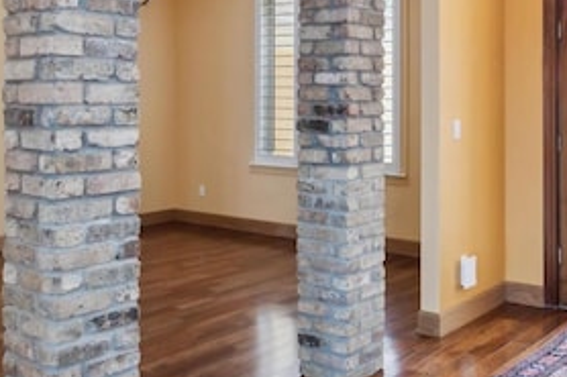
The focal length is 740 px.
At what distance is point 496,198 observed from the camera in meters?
4.83

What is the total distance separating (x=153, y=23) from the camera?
8330 mm

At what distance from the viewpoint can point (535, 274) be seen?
482 cm

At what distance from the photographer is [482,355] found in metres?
4.02

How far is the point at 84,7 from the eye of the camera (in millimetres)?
2419

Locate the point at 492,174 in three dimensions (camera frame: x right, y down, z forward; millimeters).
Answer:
(1377, -88, 4774)

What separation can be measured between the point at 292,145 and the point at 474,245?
336 cm

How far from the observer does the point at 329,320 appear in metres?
3.69

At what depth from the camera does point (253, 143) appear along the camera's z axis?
7896 mm

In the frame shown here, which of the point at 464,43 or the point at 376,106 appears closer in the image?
the point at 376,106

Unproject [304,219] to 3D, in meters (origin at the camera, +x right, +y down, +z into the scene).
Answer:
(0.12, 0.14, 3.73)

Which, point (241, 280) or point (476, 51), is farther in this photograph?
point (241, 280)

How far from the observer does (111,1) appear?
97.9 inches

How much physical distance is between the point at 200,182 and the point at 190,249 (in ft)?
4.60

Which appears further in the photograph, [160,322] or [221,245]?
[221,245]

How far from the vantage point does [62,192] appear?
95.8 inches

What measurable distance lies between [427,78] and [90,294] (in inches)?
96.9

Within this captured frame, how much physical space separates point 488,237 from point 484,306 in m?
0.44

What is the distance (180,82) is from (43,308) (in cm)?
636

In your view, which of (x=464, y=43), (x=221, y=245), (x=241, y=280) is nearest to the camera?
(x=464, y=43)

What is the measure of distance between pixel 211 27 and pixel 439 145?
14.7 feet

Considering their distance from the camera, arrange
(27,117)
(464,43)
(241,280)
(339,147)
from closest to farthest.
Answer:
(27,117)
(339,147)
(464,43)
(241,280)

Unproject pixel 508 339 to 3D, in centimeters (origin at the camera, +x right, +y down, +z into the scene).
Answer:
(130, 86, 425)
